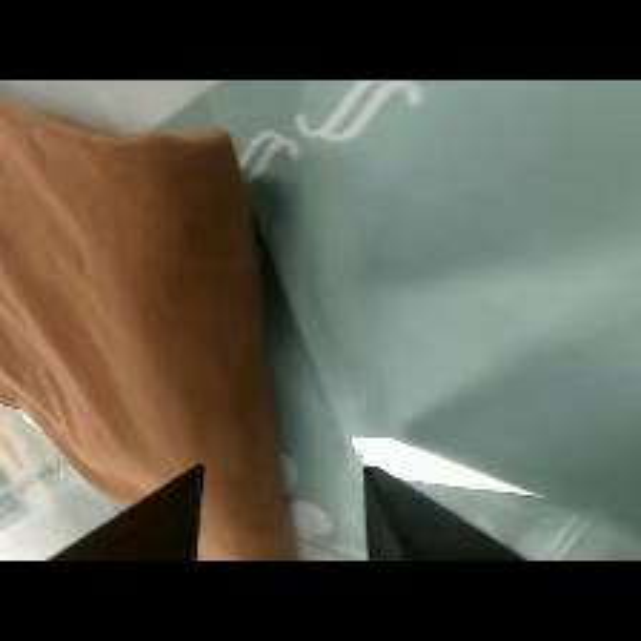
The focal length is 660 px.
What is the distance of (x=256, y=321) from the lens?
19.0 centimetres

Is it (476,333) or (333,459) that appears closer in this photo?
(476,333)

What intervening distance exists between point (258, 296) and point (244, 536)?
8.2 centimetres

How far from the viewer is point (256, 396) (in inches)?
7.83

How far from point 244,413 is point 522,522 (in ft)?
0.276

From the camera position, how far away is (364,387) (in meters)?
0.173

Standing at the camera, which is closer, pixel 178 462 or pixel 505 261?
pixel 505 261

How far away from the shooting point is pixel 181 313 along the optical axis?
18.3cm

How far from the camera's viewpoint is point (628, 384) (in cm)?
11.7

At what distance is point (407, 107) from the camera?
128 millimetres

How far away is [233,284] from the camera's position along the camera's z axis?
0.593 ft

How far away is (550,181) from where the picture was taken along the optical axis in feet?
0.370

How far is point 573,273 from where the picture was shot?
0.117m

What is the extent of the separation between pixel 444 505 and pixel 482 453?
0.026 meters

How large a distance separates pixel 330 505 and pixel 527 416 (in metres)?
0.091

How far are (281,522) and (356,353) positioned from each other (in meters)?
0.081

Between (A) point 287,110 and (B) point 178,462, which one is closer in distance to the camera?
(A) point 287,110

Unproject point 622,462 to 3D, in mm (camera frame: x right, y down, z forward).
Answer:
(66, 20, 126)

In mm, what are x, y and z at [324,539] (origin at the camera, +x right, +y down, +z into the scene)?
(16, 63, 224)

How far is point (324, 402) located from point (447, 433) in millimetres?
42

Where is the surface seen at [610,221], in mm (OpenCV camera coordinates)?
(55, -22, 108)
